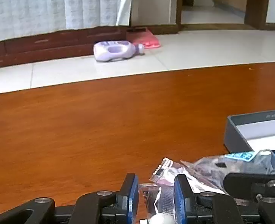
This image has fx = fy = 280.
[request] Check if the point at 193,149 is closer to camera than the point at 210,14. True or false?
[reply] True
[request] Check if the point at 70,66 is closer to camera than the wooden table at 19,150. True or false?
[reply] False
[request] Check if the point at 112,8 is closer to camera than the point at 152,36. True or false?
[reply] True
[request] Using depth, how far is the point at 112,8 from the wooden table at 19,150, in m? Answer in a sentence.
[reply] The vector from the point at 112,8 to the wooden table at 19,150 has a length of 1.74 metres.
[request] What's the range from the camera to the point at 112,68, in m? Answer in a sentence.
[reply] The point at 112,68 appears at a camera distance of 1.90 metres.
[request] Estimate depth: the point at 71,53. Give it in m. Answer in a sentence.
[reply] The camera sees the point at 71,53 at a depth of 2.07 metres.
